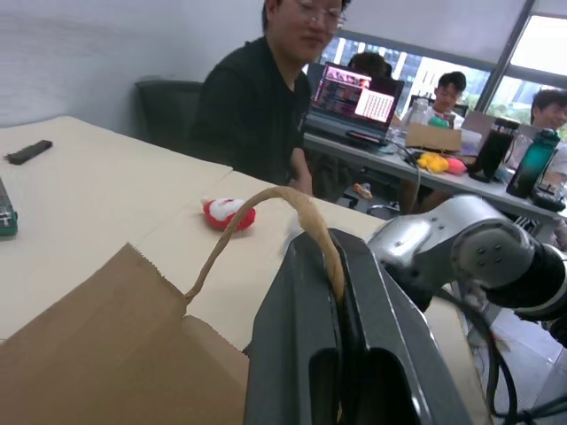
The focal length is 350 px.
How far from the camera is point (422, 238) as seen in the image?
0.276 metres

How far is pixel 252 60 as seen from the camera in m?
0.893

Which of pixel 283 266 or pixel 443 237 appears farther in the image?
pixel 443 237

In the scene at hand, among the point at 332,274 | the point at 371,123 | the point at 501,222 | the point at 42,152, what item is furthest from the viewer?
the point at 371,123

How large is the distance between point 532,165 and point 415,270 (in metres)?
0.945

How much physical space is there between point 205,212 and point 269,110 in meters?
0.465

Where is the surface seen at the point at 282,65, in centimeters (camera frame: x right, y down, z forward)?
(-0.2, -38.7, 91.0)

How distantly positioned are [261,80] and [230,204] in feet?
1.581

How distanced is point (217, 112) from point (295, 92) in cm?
23.4

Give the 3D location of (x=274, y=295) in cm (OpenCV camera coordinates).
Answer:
(-0.2, 1.6, 7.1)

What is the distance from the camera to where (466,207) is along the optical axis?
279mm

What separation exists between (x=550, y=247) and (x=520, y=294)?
50mm

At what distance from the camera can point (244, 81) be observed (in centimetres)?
88.0

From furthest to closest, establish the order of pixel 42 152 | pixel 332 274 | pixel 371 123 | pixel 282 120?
pixel 371 123 > pixel 282 120 > pixel 42 152 > pixel 332 274

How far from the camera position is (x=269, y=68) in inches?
35.51

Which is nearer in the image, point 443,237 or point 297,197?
point 297,197

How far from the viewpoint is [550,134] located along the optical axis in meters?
0.954

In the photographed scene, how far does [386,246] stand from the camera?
0.280 m

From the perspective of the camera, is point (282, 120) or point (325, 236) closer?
point (325, 236)

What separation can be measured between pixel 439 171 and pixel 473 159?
0.177m

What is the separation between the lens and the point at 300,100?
99.6cm

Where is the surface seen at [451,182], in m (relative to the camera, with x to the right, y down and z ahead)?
(0.499, -0.093, 1.036)

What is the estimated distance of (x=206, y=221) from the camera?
0.574 metres
